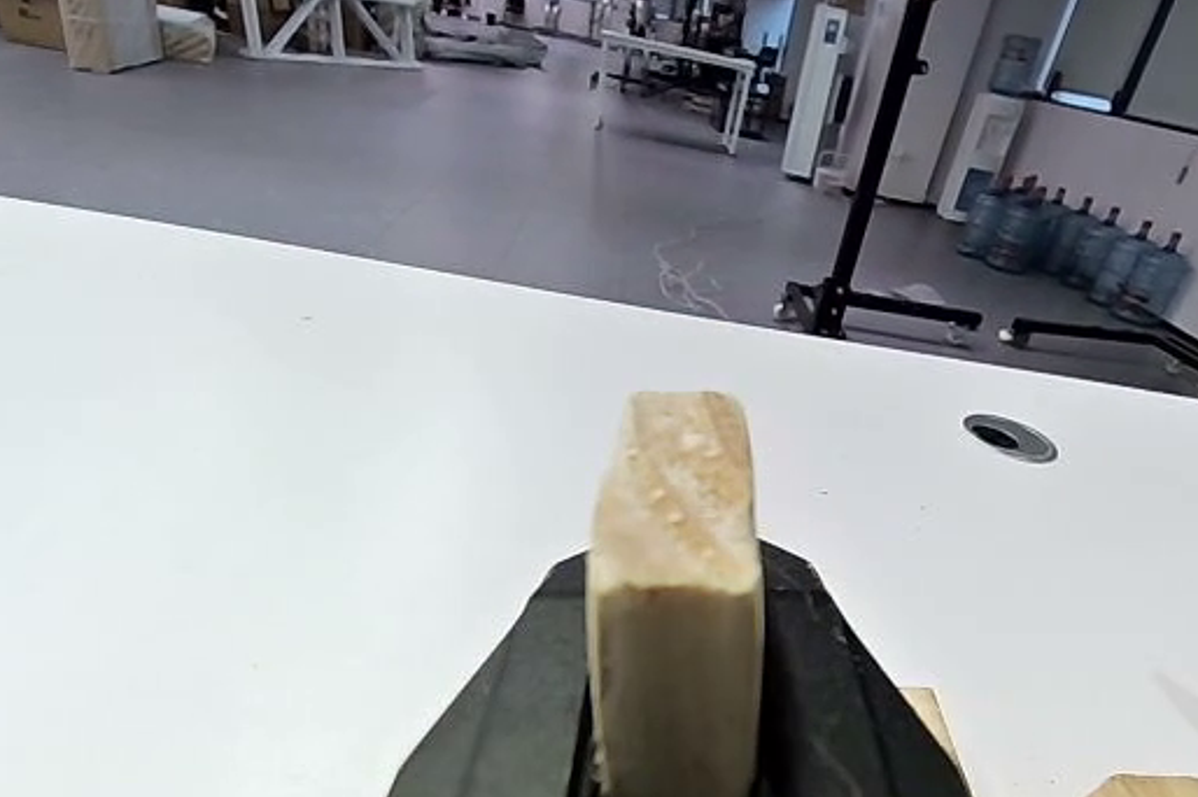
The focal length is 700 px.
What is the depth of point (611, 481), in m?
0.070
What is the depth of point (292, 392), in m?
0.338
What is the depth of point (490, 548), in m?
0.272
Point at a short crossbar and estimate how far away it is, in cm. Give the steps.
Location: (677, 567)
Endpoints: (590, 699), (760, 699)
Size in pixels = 760 - 590 = 170 px
True size: about 1.4 cm
Distance = focal length * true size / size in pixels = 700 * 1.4 / 170 = 5.8 cm
